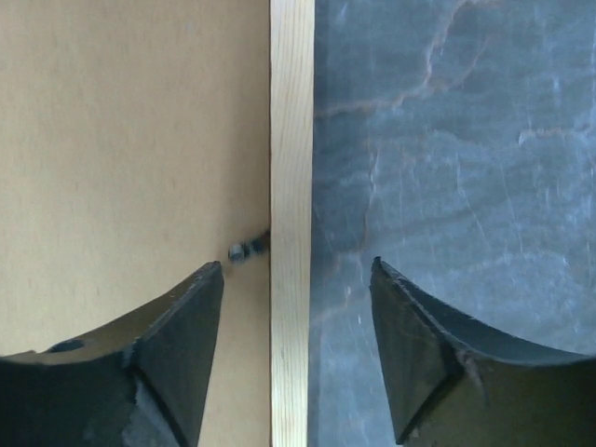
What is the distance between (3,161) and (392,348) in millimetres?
150

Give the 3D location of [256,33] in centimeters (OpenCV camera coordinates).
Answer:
(-1.5, -7.0, 14.8)

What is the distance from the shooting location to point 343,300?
0.18 meters

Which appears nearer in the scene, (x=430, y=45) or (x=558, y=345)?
(x=430, y=45)

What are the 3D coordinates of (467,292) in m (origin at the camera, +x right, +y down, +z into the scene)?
(0.079, 0.032, 0.185)

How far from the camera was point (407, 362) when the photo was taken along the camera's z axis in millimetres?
101

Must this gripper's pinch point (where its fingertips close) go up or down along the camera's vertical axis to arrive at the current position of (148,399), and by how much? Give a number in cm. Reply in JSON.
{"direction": "down", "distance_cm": 1.7}

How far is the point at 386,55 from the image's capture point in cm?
15.9

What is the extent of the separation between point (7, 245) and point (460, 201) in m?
0.18

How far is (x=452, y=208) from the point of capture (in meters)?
0.17

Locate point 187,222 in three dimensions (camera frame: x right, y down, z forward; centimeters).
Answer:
(-4.3, -0.1, 15.8)

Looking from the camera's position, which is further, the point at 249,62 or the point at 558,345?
the point at 558,345

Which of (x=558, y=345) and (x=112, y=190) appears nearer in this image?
(x=112, y=190)

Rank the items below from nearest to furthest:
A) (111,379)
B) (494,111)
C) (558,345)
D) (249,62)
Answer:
1. (111,379)
2. (249,62)
3. (494,111)
4. (558,345)

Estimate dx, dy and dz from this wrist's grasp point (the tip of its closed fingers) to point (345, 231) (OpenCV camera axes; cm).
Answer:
(2.1, -1.4, 2.2)

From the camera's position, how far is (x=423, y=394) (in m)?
0.09

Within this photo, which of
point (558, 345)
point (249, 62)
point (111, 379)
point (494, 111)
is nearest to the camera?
point (111, 379)

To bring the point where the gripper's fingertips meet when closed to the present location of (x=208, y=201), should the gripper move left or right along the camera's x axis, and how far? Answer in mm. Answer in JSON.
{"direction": "left", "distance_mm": 34}

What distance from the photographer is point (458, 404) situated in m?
0.07

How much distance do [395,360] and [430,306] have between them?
25 millimetres

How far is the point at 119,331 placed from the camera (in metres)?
0.08

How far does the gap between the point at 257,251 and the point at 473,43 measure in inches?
4.80

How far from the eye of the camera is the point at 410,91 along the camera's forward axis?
0.16 meters

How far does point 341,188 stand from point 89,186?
0.10m

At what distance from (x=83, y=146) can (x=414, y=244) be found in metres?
0.14

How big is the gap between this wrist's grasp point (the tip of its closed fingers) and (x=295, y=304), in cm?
2.2

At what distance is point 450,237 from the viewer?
0.584ft
